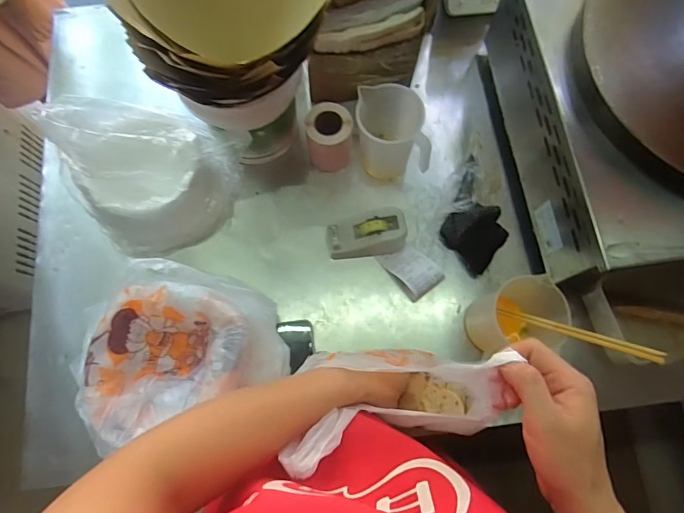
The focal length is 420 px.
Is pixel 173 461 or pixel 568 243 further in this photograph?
pixel 568 243

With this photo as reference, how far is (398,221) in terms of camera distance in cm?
61.9

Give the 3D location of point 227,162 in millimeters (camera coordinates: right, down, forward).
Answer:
(-181, -150, 674)

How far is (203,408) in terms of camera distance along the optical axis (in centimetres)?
33.0

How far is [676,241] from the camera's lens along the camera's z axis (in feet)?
1.499

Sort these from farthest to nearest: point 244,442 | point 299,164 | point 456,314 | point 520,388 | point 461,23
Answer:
point 299,164, point 461,23, point 456,314, point 244,442, point 520,388

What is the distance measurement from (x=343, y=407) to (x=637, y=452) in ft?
4.662

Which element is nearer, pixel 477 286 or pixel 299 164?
pixel 477 286

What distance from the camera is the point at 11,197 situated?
3.880 feet

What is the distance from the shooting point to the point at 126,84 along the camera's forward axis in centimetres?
88.1

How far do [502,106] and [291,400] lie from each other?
559 mm

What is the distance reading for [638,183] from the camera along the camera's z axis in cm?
48.4

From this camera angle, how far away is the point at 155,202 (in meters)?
0.548

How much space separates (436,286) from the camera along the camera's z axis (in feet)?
2.093

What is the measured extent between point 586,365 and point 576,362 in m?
0.013

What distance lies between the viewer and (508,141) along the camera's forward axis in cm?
67.1

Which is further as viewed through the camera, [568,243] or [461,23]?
[461,23]

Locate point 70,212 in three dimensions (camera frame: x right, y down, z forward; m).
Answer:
(-0.425, -0.068, 0.663)

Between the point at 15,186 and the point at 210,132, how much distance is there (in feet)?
3.117

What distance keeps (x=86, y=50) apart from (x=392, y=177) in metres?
0.635

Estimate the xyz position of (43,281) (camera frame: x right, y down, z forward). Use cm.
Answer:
(-46.2, 3.8, 65.6)

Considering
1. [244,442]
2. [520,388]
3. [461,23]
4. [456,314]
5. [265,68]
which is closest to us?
[520,388]

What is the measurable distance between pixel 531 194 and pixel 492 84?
208 millimetres
